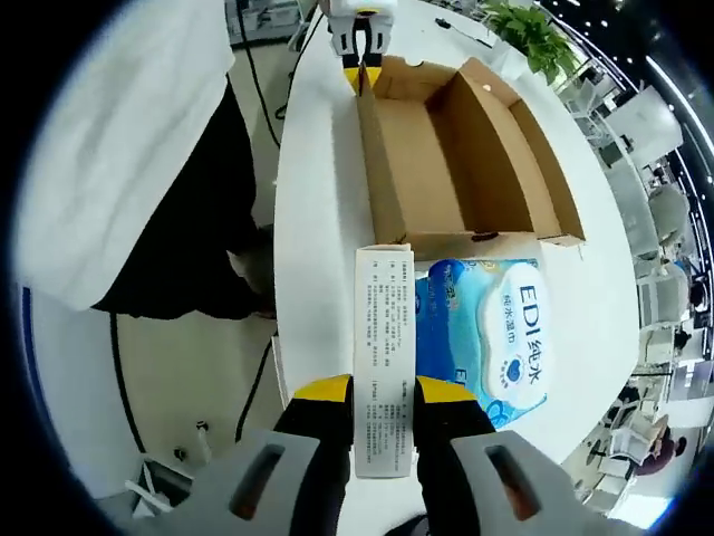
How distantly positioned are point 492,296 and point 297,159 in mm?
268

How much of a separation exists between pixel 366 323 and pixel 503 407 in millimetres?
130

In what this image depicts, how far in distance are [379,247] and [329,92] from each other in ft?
1.16

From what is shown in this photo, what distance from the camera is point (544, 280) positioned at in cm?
32.0

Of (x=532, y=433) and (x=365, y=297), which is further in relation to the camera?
(x=532, y=433)

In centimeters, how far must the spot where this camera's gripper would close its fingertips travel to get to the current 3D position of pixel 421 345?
8.0

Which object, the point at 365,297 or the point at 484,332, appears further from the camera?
the point at 484,332

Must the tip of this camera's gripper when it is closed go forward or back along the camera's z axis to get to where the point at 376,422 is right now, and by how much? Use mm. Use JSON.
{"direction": "back", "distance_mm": 36}

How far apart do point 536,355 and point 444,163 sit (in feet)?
0.92

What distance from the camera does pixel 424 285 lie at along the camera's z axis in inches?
7.97

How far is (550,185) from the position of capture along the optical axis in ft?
0.95

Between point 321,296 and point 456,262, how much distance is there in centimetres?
14.1

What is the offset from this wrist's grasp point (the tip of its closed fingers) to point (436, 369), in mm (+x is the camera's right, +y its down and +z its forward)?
(38, 22, 48)

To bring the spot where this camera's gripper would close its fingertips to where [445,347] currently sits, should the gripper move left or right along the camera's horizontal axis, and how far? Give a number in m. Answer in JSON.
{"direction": "right", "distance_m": 0.041}

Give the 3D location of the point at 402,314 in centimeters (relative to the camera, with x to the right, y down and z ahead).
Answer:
(1.2, 1.8, 10.3)

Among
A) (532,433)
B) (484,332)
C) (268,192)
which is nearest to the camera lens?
(484,332)

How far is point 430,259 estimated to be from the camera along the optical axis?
258mm

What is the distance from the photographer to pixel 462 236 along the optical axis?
186mm

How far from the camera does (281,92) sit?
112.3 cm

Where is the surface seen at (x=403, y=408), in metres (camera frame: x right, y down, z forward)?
(0.013, 0.060, 0.093)

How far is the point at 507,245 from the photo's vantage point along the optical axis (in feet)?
0.73

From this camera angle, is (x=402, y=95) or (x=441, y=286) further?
(x=402, y=95)

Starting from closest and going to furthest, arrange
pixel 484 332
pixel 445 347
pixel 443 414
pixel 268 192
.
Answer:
pixel 443 414 → pixel 484 332 → pixel 445 347 → pixel 268 192

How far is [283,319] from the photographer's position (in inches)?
8.80

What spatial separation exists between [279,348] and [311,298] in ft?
0.21

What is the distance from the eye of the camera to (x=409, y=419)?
0.302 ft

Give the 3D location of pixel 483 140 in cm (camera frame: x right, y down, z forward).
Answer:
(14.4, -17.8, 25.3)
